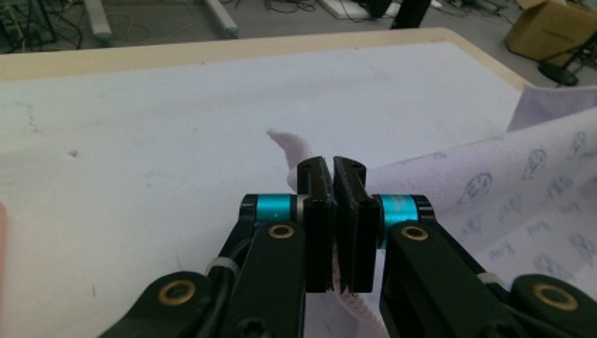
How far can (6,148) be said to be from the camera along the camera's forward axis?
20.2cm

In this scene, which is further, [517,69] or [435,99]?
[517,69]

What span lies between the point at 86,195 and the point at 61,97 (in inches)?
4.04

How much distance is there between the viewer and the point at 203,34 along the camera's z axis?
1.564 m

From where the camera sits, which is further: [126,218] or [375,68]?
[375,68]

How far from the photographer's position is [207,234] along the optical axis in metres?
0.192

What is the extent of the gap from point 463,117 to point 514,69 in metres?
2.275

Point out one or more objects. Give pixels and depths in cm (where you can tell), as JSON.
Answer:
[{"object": "foam sheet", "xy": [141, 141], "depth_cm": 22.8}, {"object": "cloth", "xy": [521, 190]}]

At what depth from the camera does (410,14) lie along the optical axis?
1.201 metres

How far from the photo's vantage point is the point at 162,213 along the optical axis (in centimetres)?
19.5

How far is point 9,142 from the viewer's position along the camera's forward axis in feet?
0.672

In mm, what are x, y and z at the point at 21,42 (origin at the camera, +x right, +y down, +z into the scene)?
(-1096, -499, 1203)

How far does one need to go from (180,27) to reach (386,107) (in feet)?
5.135

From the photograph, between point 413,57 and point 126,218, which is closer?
point 126,218

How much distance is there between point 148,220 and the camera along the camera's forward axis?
190 millimetres

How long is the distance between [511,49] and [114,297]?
2900mm

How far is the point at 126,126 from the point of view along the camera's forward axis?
235mm

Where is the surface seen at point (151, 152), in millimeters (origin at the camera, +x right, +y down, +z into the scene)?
(-108, -12, 224)
